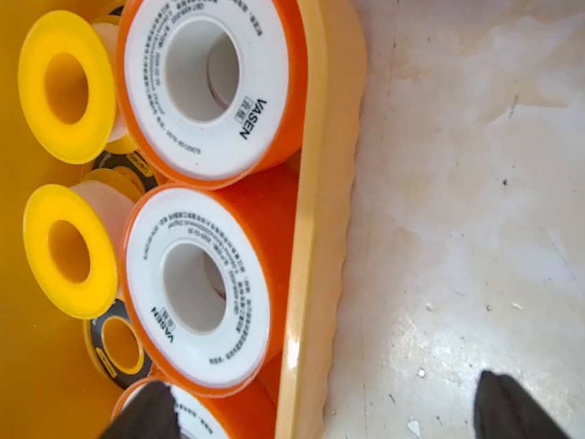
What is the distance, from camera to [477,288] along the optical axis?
0.583 ft

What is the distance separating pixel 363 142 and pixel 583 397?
4.58 inches

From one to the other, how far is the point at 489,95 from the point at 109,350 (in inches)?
8.67

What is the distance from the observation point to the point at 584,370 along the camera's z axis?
6.58 inches

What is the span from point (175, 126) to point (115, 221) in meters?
0.06

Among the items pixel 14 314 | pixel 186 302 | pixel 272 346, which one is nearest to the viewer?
pixel 272 346

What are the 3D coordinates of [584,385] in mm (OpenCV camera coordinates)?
(104, 54, 169)

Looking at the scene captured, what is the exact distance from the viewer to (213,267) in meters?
0.19

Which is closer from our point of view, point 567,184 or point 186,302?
point 567,184

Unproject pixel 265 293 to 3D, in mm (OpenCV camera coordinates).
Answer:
(-8, 21, 160)

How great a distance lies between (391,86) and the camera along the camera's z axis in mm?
172

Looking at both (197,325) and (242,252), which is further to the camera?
(197,325)

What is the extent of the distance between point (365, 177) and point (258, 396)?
89 millimetres

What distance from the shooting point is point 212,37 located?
0.16 meters

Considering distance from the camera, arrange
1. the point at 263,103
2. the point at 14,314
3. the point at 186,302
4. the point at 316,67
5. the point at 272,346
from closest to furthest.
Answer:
the point at 316,67, the point at 263,103, the point at 272,346, the point at 186,302, the point at 14,314

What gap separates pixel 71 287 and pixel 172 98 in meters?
0.11

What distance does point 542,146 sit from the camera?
152 mm

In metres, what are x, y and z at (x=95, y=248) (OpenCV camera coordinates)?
(-0.082, 0.009, 0.209)

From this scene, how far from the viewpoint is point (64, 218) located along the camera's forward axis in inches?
8.43

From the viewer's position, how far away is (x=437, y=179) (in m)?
0.17

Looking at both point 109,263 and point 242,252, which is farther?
point 109,263

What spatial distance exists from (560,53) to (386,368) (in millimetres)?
135

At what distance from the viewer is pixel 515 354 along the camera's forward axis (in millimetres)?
178
